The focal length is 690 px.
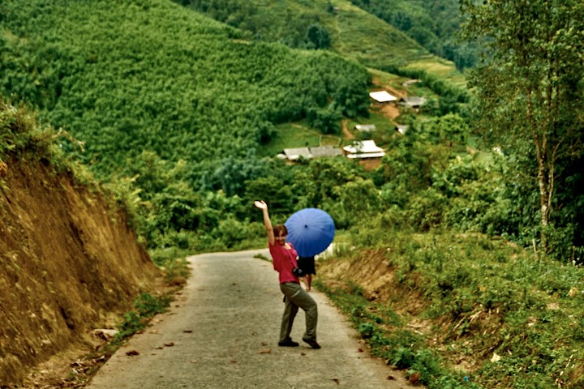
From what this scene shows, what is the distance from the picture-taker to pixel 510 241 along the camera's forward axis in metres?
18.8

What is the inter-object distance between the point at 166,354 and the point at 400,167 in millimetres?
28213

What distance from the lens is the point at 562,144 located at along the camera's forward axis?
17.0 metres

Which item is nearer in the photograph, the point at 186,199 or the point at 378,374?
the point at 378,374

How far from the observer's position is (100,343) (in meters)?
10.4

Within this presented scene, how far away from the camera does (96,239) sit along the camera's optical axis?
45.2 ft

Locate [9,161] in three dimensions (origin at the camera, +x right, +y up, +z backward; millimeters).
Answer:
(-4311, 501, -10570)

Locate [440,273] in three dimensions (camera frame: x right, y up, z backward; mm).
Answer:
(2755, -1464, -12828)

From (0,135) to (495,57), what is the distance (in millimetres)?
12175

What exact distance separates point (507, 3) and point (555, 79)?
8.94 ft

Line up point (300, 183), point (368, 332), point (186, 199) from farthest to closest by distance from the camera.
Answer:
1. point (300, 183)
2. point (186, 199)
3. point (368, 332)

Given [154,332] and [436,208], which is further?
[436,208]

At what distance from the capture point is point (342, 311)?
12922mm

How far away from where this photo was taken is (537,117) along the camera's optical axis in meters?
16.9

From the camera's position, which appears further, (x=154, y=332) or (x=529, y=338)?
(x=154, y=332)

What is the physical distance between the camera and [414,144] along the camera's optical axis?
131 ft

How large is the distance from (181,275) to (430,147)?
20.2 m

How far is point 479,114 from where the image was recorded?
1789 cm

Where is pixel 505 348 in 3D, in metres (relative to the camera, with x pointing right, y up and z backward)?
(2.76, -1.99, -8.95)

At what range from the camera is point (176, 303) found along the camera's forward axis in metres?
15.2

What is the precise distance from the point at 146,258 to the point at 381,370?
1287 centimetres

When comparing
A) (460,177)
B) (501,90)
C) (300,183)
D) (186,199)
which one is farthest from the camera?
(300,183)

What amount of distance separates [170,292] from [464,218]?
9.85 metres
